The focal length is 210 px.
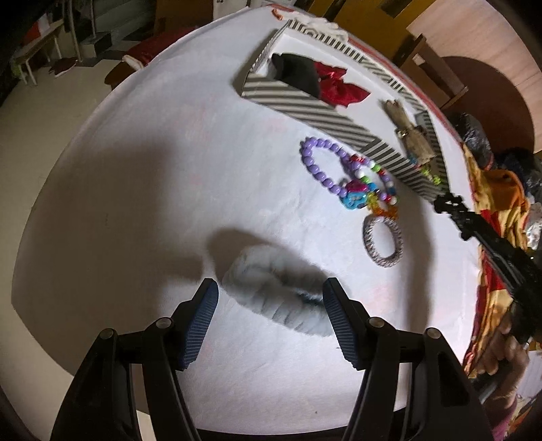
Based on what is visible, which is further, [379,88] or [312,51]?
[379,88]

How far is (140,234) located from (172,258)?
3.1cm

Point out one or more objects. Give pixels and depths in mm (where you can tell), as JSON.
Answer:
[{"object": "fluffy grey scrunchie", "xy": [271, 288], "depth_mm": 114}, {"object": "silvery braided bangle", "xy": [383, 243]}]

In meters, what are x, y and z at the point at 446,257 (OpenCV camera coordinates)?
(0.300, 0.051, 0.260)

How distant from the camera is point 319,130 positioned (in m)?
0.207

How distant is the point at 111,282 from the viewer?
11.5 centimetres

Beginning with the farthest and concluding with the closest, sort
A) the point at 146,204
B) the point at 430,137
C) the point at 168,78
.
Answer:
the point at 430,137
the point at 168,78
the point at 146,204

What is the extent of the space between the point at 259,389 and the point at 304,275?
108mm

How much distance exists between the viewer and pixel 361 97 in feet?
0.714

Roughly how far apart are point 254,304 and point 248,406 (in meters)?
0.106

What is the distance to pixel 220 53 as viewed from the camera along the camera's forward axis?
7.62 inches

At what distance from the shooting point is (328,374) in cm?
15.4

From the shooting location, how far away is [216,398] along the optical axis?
120mm

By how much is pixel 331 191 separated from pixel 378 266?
9.3cm

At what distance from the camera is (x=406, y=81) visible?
403 millimetres

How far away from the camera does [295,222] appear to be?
173 millimetres

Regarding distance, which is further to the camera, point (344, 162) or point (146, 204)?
point (344, 162)

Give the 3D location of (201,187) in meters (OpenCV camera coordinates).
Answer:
(-0.055, -0.031, 0.153)
